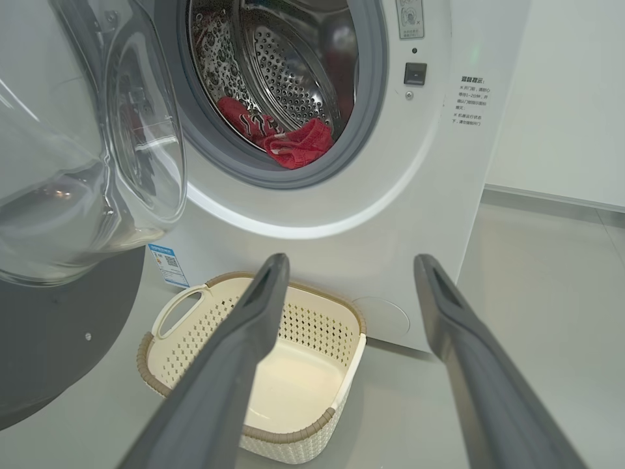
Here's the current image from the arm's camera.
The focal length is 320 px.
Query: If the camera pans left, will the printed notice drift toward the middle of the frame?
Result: no
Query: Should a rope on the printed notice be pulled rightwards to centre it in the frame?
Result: no
